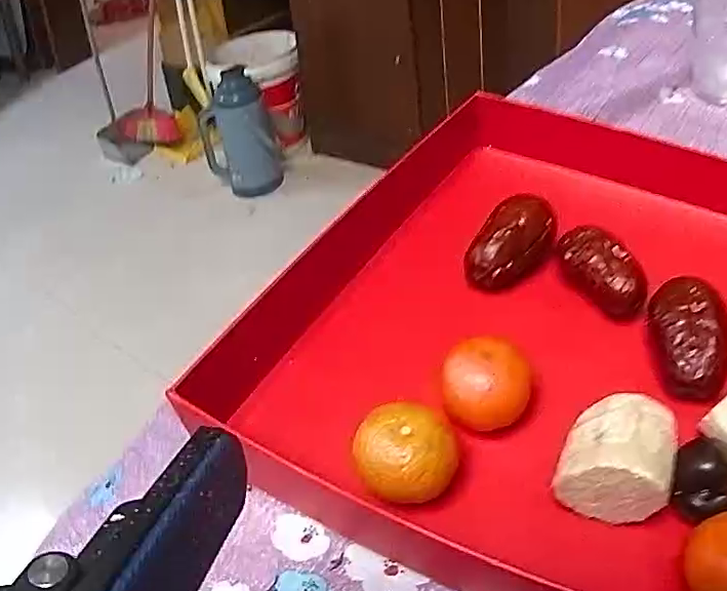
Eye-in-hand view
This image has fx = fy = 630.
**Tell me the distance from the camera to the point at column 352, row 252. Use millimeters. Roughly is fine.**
approximately 275 millimetres

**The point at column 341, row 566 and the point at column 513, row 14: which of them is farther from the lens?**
the point at column 513, row 14

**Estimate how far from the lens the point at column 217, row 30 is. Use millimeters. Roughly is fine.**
approximately 1963 millimetres

